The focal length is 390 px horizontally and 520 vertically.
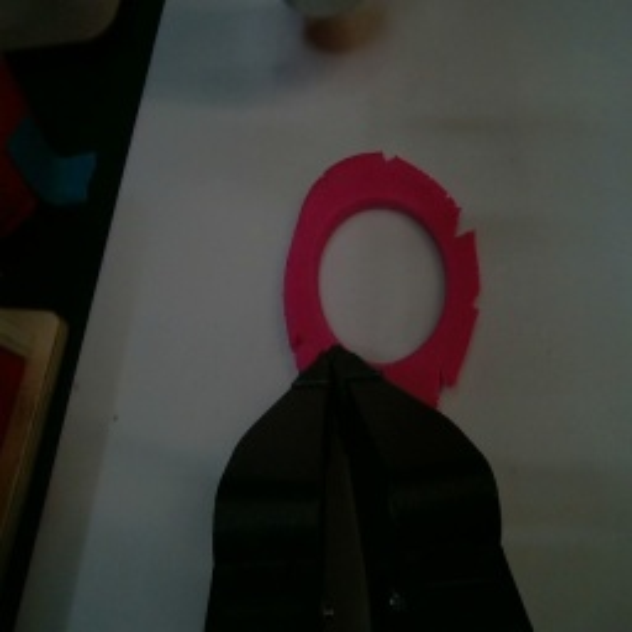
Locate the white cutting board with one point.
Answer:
[544, 149]

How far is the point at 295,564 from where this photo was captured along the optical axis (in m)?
0.070

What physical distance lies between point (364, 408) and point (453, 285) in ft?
0.205

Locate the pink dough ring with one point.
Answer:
(383,267)

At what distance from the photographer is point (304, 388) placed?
0.388ft

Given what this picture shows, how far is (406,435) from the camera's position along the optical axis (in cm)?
8.6

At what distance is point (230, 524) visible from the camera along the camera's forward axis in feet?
0.230

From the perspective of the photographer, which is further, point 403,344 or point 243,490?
point 403,344

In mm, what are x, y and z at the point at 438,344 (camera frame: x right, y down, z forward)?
(43, 7, 136)

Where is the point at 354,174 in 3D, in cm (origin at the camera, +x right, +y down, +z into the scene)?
(1.5, -4.3, 15.6)

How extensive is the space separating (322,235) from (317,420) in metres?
0.070

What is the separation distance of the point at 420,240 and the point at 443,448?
8.5cm

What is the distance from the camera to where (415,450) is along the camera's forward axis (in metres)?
0.080

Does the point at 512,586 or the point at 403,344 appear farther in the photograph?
the point at 403,344

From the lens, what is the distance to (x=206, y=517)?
131 mm

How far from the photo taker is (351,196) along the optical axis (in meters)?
0.154

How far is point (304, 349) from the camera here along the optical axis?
14.0cm
